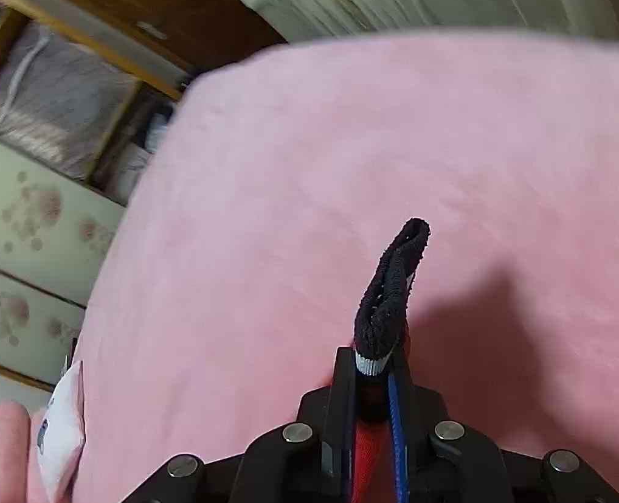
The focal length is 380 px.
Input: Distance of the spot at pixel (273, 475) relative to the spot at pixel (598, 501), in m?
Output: 0.068 m
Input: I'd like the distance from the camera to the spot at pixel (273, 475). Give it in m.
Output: 0.065 m
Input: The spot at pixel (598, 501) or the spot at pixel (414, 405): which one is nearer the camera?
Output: the spot at pixel (598, 501)
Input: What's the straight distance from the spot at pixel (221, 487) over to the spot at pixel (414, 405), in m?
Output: 0.051 m
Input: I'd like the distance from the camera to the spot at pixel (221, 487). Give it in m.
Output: 0.067 m
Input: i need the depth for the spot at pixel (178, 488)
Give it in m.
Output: 0.063 m
